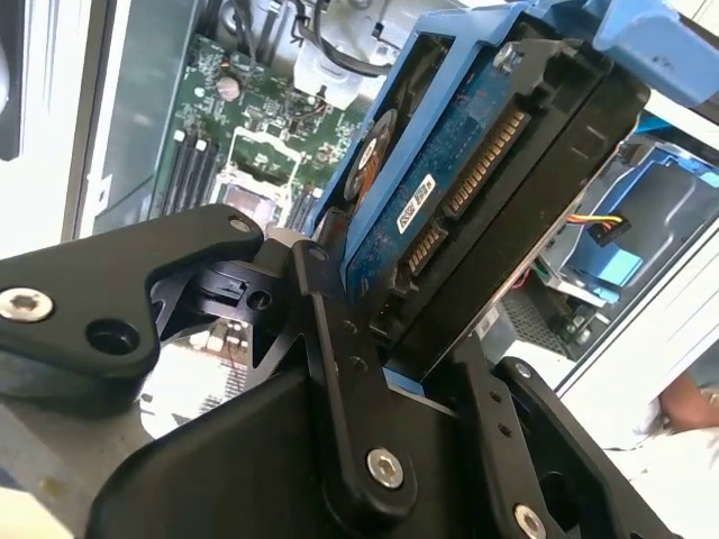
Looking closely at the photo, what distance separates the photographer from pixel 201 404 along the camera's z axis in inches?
24.63

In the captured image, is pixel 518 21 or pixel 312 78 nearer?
pixel 518 21

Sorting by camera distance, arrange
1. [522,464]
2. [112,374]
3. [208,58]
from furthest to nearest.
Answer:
[208,58] > [522,464] > [112,374]

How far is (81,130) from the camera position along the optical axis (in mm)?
278

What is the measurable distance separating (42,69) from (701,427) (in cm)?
129.9

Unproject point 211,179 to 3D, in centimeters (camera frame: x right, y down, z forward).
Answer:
(-14.8, -8.9, 45.0)

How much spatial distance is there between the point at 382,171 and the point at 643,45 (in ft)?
0.24

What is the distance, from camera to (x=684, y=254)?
1.068 feet

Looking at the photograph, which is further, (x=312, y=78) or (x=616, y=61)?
(x=312, y=78)

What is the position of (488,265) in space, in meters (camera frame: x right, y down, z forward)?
(0.028, 0.000, 0.096)

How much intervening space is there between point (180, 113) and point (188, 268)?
38.8 centimetres

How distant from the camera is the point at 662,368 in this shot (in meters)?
0.62

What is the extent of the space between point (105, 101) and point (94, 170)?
0.154 ft

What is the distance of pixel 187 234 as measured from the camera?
94 mm

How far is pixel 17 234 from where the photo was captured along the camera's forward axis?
0.51m

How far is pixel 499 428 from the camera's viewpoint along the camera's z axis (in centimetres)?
9.0

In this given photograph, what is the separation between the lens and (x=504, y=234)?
9.3cm

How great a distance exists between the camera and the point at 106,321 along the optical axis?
0.07 meters

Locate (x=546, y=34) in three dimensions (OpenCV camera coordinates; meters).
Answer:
(0.040, -0.050, 0.094)

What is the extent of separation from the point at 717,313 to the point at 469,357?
64.8 centimetres

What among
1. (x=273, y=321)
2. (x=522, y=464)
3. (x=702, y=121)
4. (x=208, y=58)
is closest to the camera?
(x=522, y=464)

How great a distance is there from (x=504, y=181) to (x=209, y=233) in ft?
0.21

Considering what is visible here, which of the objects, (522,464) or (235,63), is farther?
(235,63)
